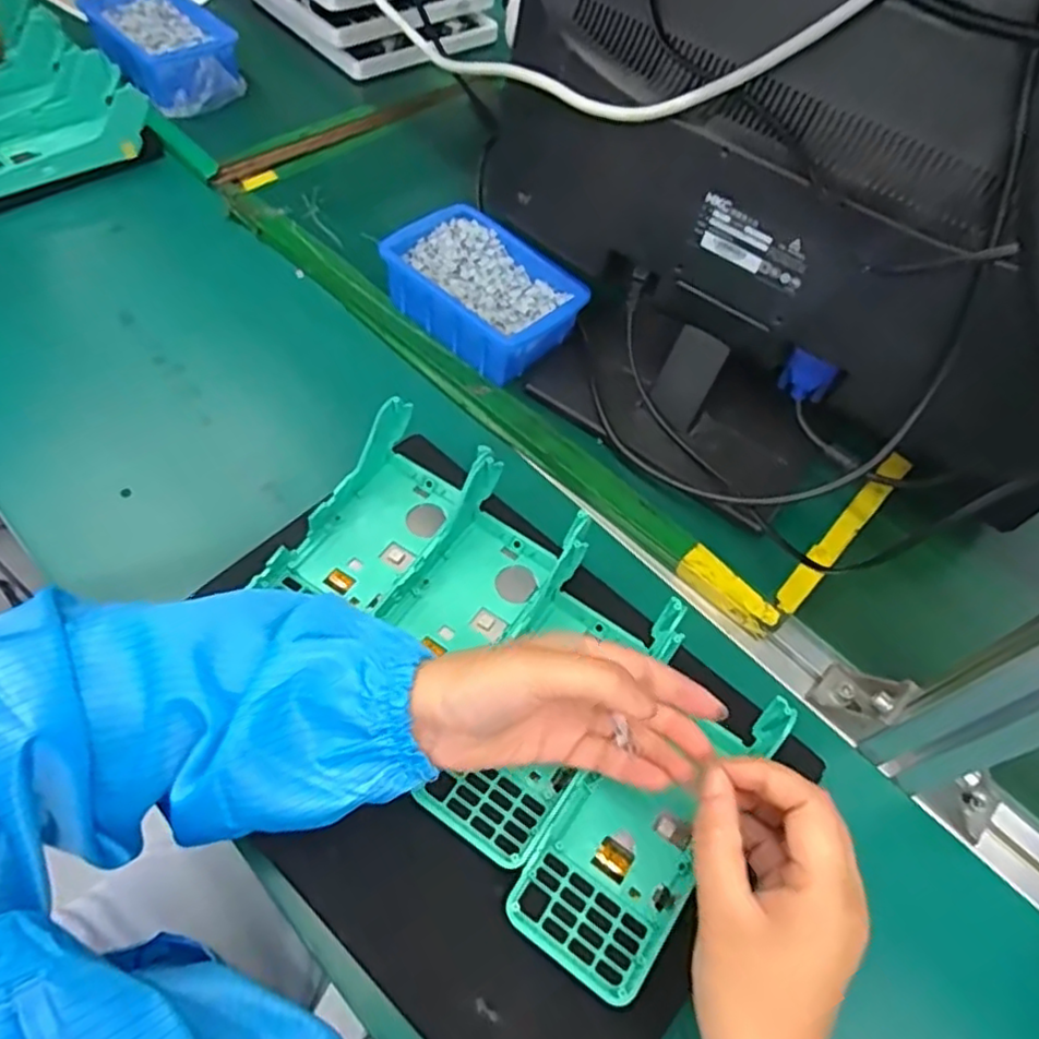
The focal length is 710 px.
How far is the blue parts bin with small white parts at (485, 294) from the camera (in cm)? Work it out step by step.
Endpoints: (394, 231), (555, 346)
Actual size: about 15.9 cm
Apparent size = sqrt((555 - 394)^2 + (346 - 231)^2) = 198 px
Distance from the camera = focal length * actual size / apparent size = 710 * 15.9 / 198 = 57.0 cm
